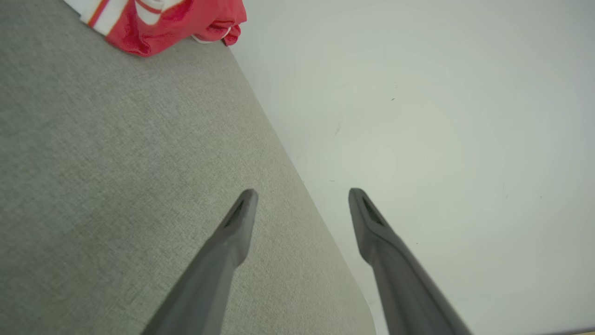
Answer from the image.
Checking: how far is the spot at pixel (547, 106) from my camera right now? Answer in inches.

It's roughly 21.6 in from the lens.

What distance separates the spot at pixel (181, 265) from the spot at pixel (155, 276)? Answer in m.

Approximately 0.018 m.

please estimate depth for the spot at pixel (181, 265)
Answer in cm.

15.0 cm or so.

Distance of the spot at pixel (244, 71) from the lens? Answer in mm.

I'd say 624 mm.

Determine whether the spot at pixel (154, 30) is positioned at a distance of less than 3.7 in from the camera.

no

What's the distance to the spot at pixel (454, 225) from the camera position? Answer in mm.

The depth is 778 mm.

